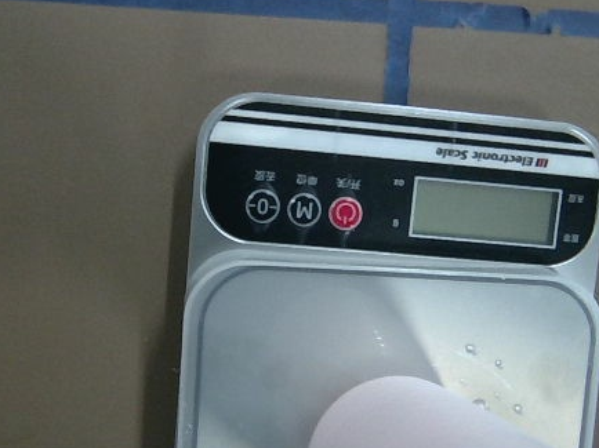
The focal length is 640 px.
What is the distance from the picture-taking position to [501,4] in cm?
24.5

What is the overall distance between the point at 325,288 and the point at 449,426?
58mm

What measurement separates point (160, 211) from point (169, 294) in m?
0.031

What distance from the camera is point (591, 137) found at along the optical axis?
232 mm

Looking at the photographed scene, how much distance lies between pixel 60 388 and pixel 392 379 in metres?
0.123

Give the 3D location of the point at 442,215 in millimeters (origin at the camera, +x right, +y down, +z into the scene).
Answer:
(50, -3, 229)

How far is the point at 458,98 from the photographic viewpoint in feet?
0.810

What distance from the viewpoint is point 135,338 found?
239 millimetres

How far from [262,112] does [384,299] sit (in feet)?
0.250

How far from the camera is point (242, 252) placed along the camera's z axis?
22.2cm

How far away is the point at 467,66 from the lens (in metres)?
0.246

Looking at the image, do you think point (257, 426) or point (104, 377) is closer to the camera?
point (257, 426)

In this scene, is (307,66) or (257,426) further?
(307,66)

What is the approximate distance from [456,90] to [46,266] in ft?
0.547

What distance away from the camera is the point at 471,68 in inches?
9.69

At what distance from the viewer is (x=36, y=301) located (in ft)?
0.766

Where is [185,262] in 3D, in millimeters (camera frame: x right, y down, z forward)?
(-43, 14, 239)

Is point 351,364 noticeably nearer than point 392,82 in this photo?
Yes

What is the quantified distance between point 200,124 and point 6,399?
0.126 metres

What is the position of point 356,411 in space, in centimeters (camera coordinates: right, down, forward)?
(1.8, 6.0, 20.6)

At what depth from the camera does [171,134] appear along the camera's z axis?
0.234 m
